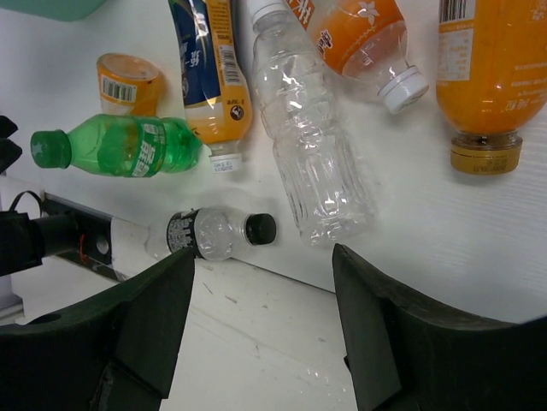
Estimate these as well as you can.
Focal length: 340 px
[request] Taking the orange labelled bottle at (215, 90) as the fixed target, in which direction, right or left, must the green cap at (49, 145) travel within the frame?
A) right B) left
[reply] A) right
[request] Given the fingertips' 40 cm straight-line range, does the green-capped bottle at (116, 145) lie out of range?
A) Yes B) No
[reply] B) No
